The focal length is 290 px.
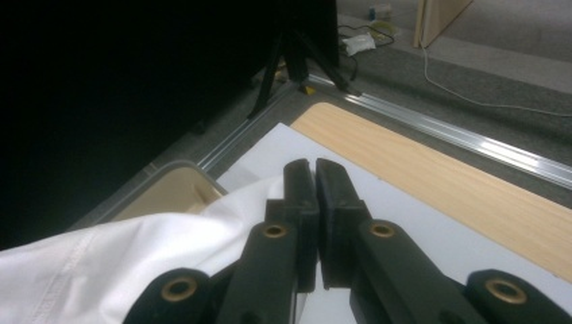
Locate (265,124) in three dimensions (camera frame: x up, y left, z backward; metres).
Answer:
(0.187, 0.104, -1.486)

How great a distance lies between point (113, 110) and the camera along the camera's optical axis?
1.10 m

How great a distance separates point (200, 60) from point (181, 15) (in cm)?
20.9

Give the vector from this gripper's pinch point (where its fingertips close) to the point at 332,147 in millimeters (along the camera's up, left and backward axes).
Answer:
(30, -68, -370)

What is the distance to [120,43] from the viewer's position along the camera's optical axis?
1.00m

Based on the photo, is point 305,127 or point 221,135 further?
point 221,135

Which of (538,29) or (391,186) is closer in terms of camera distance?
(391,186)

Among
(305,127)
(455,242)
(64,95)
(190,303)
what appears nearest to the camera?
(190,303)

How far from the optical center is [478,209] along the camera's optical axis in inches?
14.51

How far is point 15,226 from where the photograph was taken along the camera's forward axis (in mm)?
1033

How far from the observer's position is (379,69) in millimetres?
1568

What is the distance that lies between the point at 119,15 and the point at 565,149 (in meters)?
1.65

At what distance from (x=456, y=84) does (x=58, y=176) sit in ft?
5.67

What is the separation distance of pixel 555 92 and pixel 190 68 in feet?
5.14

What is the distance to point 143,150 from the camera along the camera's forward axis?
50.90 inches

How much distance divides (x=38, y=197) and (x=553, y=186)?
1828 millimetres

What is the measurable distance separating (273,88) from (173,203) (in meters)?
1.31

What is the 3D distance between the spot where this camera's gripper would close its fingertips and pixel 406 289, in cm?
6.4

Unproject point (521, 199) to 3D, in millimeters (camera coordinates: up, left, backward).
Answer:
(-47, -297, -366)

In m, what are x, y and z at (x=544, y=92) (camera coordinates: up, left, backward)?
(0.299, -1.116, -1.256)

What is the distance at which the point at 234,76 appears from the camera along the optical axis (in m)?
1.50

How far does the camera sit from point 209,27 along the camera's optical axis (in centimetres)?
123.7

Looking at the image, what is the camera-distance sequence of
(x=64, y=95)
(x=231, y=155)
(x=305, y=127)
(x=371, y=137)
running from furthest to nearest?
(x=231, y=155), (x=64, y=95), (x=305, y=127), (x=371, y=137)

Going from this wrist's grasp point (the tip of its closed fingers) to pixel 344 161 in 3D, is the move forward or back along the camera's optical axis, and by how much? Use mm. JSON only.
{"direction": "forward", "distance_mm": 323}

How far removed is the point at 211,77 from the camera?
1.39m

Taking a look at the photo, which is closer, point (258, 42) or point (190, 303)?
point (190, 303)

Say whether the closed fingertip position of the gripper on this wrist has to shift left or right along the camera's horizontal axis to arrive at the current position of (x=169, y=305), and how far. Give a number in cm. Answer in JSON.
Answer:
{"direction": "left", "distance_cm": 2.9}
